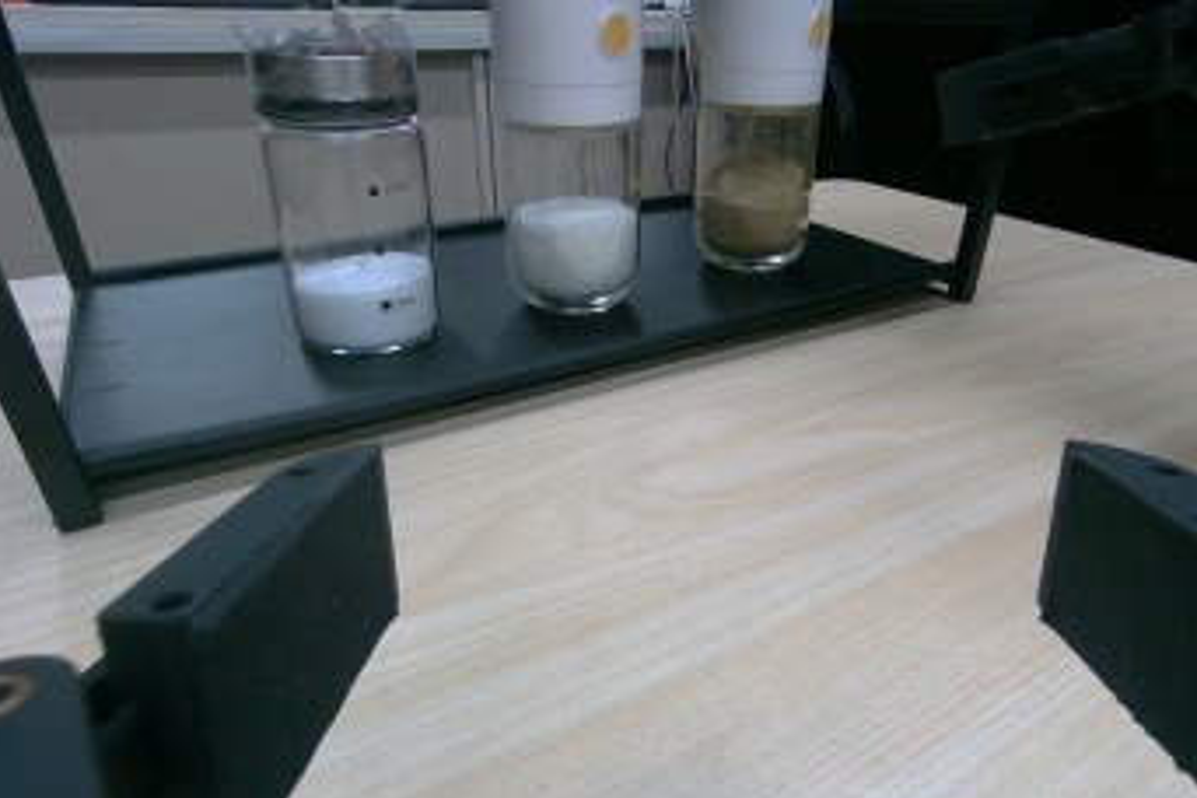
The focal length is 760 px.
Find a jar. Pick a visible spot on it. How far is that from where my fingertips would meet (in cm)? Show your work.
Where the fingertips would meet: pixel (718, 471), depth ≈ 11.4 cm
Jar: pixel (330, 89), depth ≈ 24.9 cm
Ahead = object depth − fingertip depth = 24.9 − 11.4 = 13.5 cm
Right of the fingertips ≈ -11.6 cm
Down from the fingertips ≈ -11.7 cm
Distance = √(ahead² + right² + down²) = √(13.5² + (-11.6)² + (-11.7)²) = 21.3 cm
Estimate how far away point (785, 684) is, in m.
0.168
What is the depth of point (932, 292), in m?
0.410
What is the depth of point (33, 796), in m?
0.046
